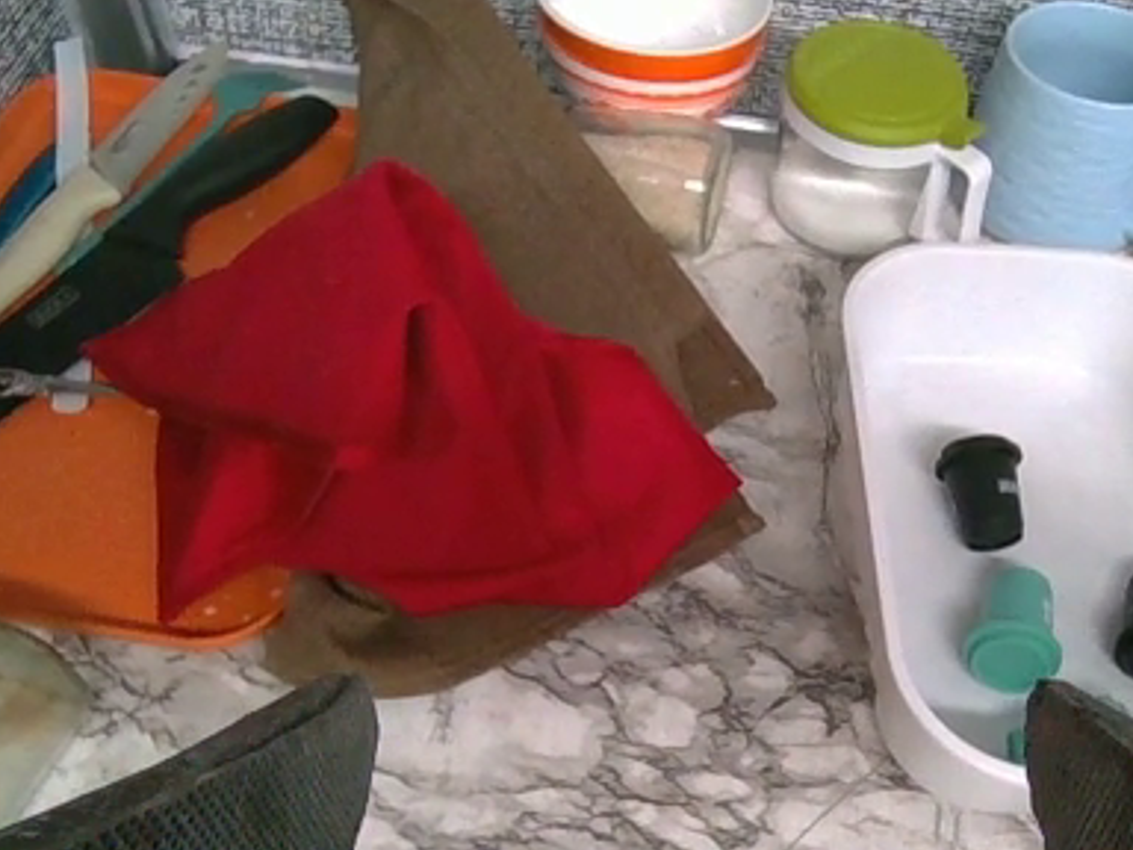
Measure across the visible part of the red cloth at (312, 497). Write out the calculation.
Real size ~ 18.6 cm
Opposite edges: (161, 591), (576, 336)
Size in pixels = sqrt((576 - 161)**2 + (591 - 336)**2) = 487 px
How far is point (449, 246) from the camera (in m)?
0.420
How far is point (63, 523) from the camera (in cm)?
45.1
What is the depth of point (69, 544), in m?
0.447
